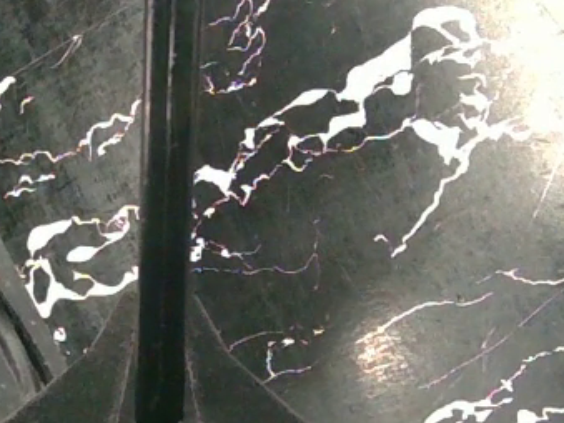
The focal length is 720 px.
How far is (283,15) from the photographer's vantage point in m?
0.268

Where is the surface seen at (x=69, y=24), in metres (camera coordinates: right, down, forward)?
(-0.087, -0.076, 0.284)

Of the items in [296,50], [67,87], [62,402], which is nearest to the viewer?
[62,402]

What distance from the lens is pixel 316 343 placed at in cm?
29.8

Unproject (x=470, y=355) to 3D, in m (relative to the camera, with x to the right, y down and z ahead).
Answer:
(0.069, 0.054, 0.286)

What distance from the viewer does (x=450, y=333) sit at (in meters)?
0.286

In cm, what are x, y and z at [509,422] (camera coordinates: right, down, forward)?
(8.5, 8.0, 29.0)

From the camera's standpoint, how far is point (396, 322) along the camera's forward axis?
0.289m

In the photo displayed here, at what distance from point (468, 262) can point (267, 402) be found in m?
0.199

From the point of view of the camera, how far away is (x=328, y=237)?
285 mm

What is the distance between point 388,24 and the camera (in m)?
0.262

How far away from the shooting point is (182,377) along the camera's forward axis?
9.8 centimetres

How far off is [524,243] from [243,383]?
0.198m

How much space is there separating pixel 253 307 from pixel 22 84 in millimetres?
136

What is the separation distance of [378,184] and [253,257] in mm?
57

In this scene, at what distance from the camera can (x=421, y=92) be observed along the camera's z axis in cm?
26.5

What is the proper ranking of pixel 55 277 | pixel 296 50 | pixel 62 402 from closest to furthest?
pixel 62 402 < pixel 296 50 < pixel 55 277

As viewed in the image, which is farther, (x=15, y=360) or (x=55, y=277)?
(x=15, y=360)

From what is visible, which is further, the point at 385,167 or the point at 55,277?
the point at 55,277

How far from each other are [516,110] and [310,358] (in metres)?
0.123

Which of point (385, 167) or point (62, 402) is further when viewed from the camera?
point (385, 167)

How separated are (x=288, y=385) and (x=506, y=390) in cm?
8.3

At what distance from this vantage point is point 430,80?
26.4 centimetres
